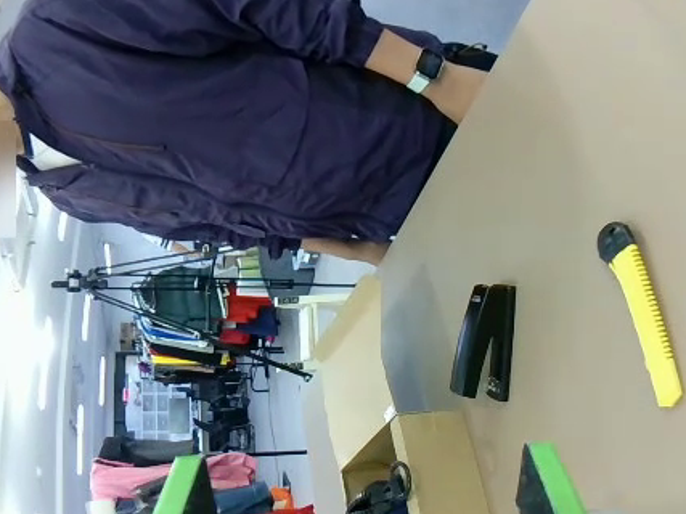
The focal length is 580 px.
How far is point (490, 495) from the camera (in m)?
0.598
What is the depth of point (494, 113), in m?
0.594
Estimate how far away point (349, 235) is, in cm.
92.2
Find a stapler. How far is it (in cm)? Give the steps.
Position in the image: (487, 342)
Endpoints: (458, 339), (513, 343)
Span in pixels = sqrt((513 - 458)**2 + (343 - 339)**2) = 55 px
Actual span ~ 5.6 cm
Depth = focal length * actual span / span in pixels = 580 * 5.6 / 55 = 59.1 cm
